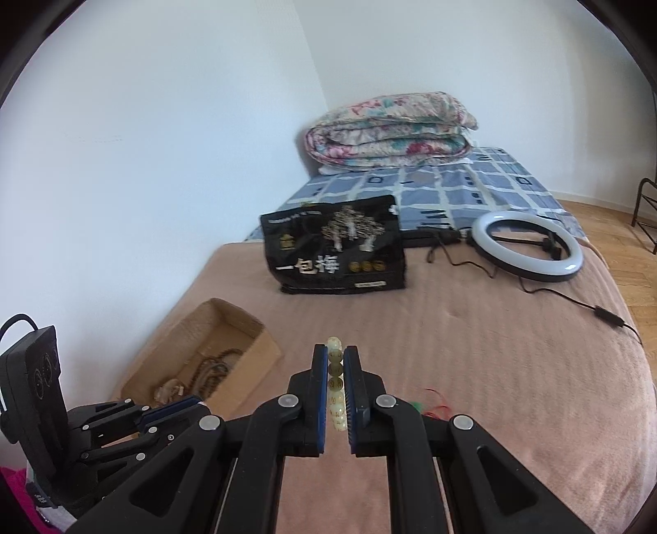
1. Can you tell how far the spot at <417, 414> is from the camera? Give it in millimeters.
Roughly 71 millimeters
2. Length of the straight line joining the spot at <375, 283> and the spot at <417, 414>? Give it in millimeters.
Roughly 339 millimeters
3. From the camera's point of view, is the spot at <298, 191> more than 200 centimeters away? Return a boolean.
False
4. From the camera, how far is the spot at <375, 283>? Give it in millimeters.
Roughly 404 millimeters
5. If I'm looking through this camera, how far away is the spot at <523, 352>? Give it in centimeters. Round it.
Roughly 25 centimeters
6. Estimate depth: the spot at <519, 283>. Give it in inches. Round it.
Roughly 13 inches
